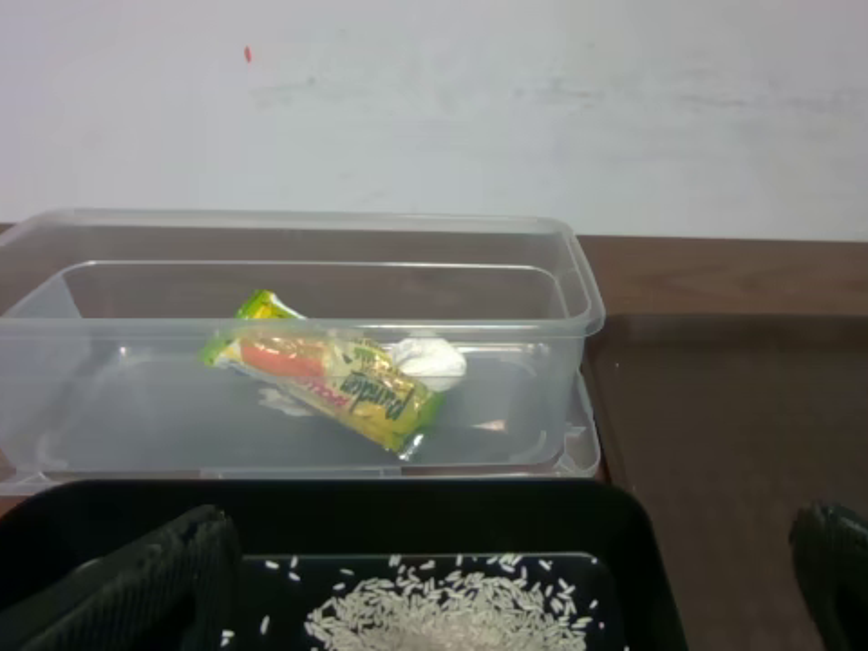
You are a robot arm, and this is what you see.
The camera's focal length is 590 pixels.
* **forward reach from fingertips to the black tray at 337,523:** 13.0 centimetres
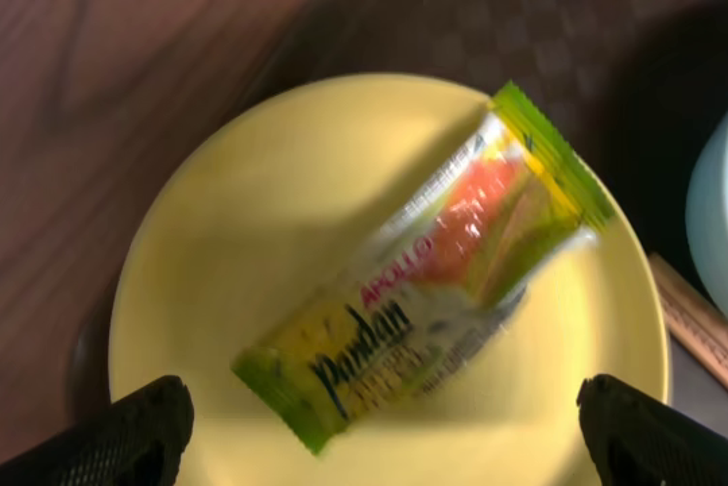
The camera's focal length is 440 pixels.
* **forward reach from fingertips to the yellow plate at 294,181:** 9.2 centimetres
